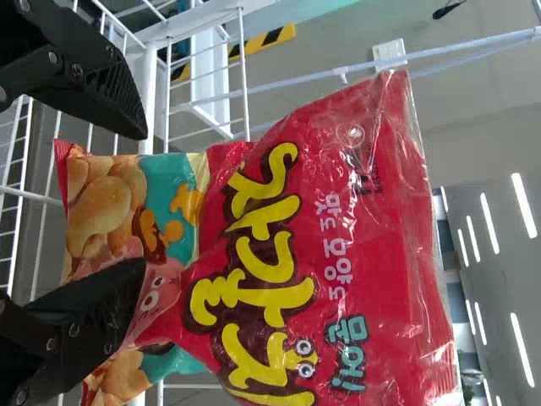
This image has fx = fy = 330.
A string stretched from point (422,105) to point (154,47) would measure 112.5 cm.
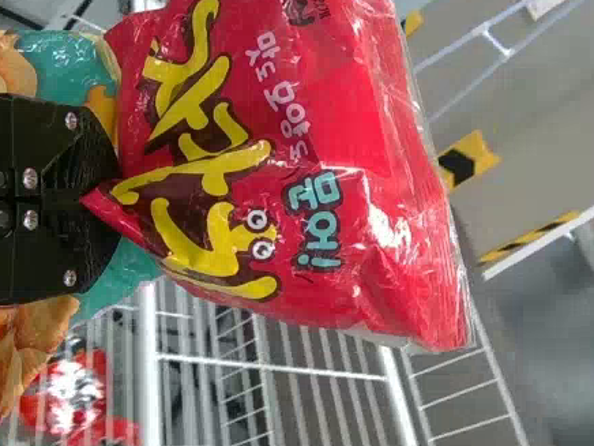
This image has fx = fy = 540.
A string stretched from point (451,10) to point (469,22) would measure 11.0 cm.
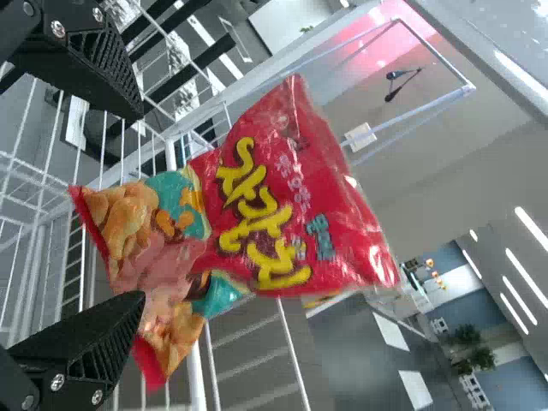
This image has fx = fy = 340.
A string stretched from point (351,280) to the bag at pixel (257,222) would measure 7.7 cm.
